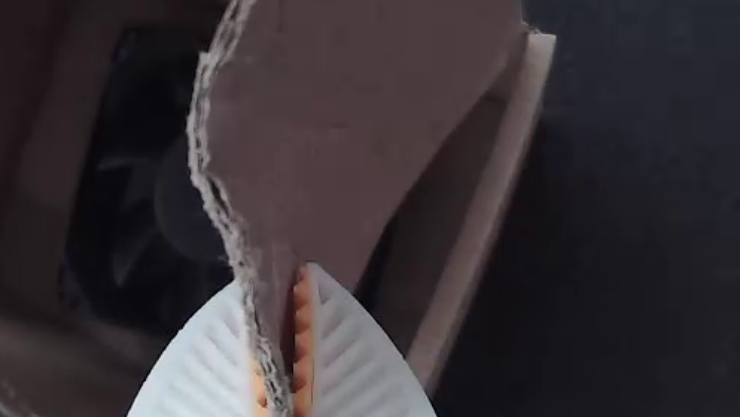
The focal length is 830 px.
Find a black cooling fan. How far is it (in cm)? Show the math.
Location: (133, 210)
Edges: (118, 47), (158, 336)
Apparent size = √((158 − 118)² + (336 − 47)²) = 292 px
Physical size ≈ 9.1 cm
Depth = focal length × physical size / apparent size = 830 × 9.1 / 292 = 25.9 cm
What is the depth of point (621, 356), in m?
0.226
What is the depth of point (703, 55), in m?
0.231
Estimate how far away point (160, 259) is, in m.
0.251
